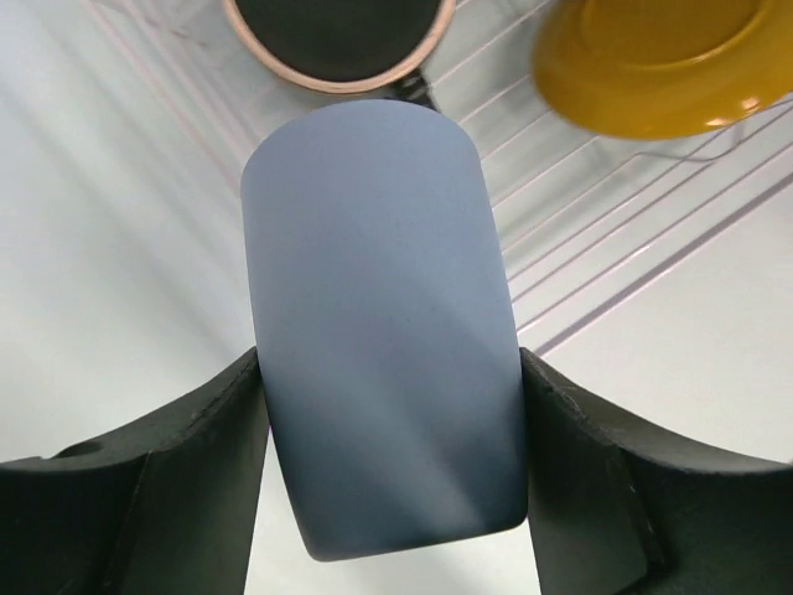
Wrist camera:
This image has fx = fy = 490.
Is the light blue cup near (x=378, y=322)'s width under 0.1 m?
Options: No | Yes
Yes
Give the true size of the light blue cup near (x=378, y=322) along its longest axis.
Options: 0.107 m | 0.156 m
0.107 m
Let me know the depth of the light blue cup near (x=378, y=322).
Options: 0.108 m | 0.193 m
0.108 m
